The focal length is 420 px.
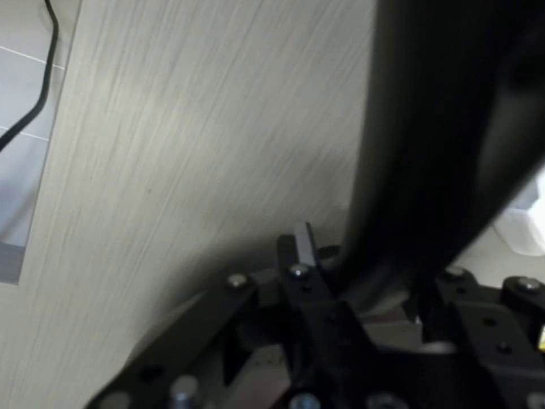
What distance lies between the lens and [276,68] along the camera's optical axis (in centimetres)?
24.3

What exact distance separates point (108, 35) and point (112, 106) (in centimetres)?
4.1

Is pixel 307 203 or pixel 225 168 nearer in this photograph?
pixel 225 168

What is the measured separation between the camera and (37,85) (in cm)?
55.8

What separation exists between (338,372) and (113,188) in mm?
237

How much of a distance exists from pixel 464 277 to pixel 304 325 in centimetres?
5.8

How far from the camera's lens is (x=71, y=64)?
22.3cm

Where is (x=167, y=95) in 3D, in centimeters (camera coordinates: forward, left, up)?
(24.3, 6.1, 6.3)

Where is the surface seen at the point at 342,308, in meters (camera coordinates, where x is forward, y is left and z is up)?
(0.102, -0.017, -0.026)

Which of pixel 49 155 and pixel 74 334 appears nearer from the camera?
pixel 49 155

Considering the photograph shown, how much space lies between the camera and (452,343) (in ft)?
0.338

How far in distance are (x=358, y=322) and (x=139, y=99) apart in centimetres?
19.5

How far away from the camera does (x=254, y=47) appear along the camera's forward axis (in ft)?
0.762

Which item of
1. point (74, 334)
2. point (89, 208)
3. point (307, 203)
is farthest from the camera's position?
point (74, 334)

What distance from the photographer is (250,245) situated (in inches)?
13.43

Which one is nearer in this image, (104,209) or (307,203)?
(104,209)

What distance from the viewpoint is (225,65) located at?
236 millimetres

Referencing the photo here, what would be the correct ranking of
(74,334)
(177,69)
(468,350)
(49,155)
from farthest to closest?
(74,334), (49,155), (177,69), (468,350)

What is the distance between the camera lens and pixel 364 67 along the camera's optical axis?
0.251 meters

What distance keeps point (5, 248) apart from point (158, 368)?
304mm

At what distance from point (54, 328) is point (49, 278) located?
0.069 metres

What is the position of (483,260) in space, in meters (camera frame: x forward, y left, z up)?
(0.421, -0.213, -0.056)

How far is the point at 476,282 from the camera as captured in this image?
0.123 meters
